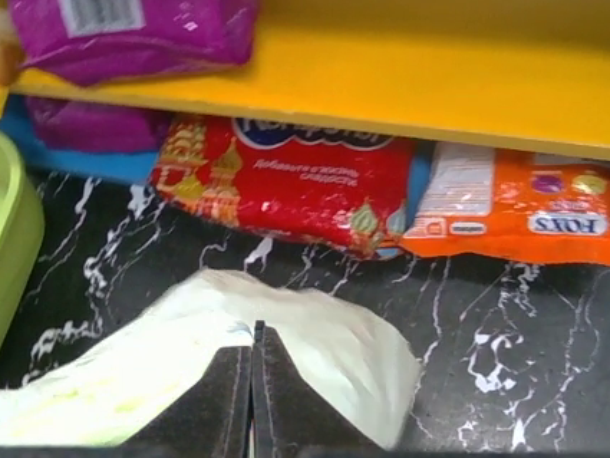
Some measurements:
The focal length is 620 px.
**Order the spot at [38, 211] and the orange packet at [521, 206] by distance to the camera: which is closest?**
the orange packet at [521, 206]

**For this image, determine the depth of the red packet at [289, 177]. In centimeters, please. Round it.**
45 centimeters

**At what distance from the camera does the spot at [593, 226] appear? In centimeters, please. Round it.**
39 centimeters

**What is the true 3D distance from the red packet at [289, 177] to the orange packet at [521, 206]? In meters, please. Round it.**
0.16 meters

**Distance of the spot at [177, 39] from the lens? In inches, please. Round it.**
13 inches

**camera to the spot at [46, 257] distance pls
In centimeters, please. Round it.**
53 centimeters

